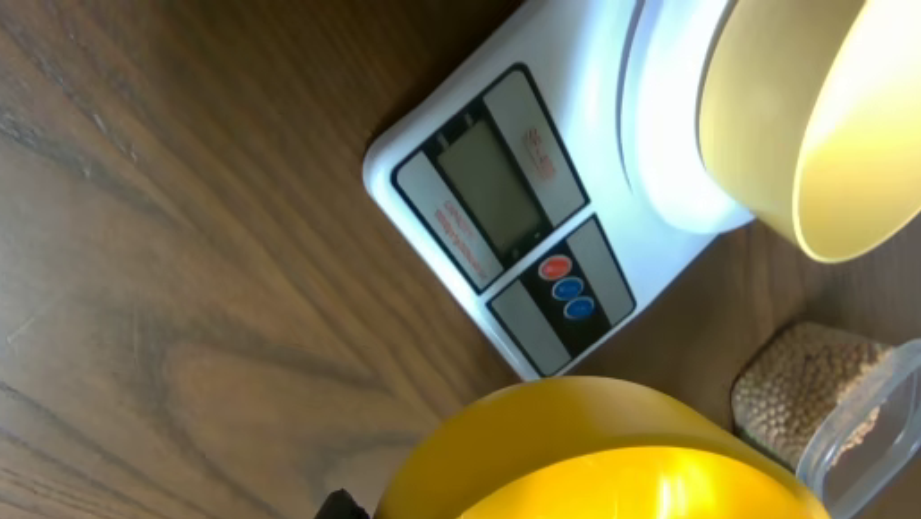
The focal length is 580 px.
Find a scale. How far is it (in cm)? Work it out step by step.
Location: (549, 195)
Edges: (440, 279), (710, 50)
Size in the image = √((710 - 440)² + (279 - 50)²) = 354 px
Physical size ≈ 11.8 cm
Depth = focal length · physical size / size in the image = 580 · 11.8 / 354 = 19.3 cm
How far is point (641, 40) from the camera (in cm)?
18.7
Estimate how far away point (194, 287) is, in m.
0.187
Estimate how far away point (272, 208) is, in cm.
18.7
